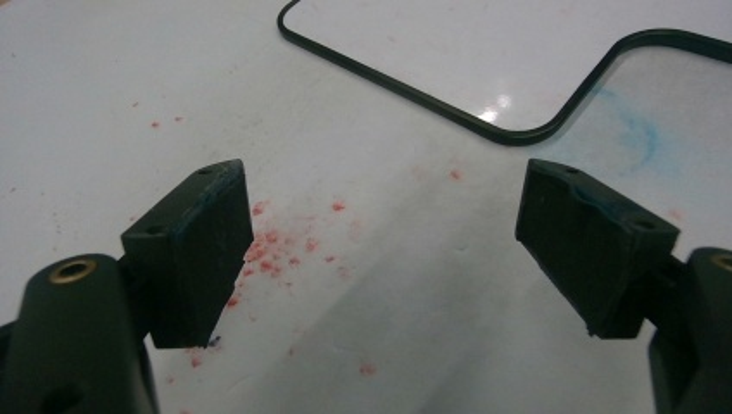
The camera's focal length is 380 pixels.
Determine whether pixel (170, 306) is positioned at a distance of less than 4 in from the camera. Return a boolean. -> true
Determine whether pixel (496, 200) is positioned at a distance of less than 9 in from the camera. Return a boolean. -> true
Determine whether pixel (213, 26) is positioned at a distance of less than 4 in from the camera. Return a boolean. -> false
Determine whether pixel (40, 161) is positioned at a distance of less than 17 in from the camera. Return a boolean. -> true
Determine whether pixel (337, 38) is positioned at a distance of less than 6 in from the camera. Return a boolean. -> false
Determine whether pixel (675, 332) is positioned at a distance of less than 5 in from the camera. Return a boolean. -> true
